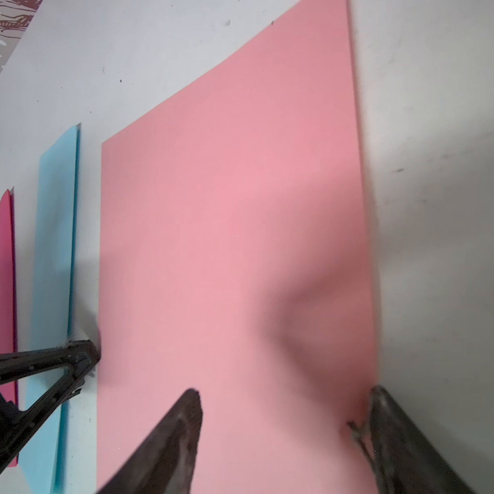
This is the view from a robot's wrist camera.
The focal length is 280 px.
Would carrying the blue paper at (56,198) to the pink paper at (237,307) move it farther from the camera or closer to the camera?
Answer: closer
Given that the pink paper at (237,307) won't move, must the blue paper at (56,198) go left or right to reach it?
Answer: right
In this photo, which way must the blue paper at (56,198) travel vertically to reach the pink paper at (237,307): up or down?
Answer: down
